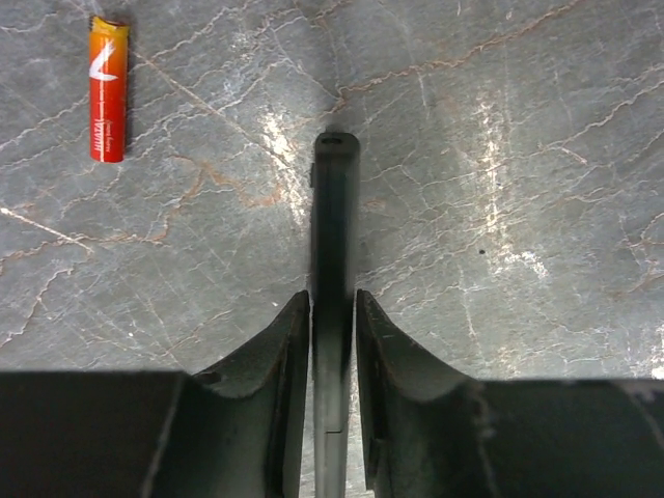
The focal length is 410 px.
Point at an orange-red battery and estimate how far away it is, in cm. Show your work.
Position in the image: (109, 36)
Opposite edges: (108, 22), (108, 161)
Apparent size = 161 − 22 = 139 px
Real size ≈ 4.2 cm
Depth = focal length × real size ÷ apparent size = 410 × 4.2 ÷ 139 = 12.4 cm
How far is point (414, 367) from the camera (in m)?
0.08
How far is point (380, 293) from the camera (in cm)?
15.8
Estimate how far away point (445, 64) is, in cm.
12.2
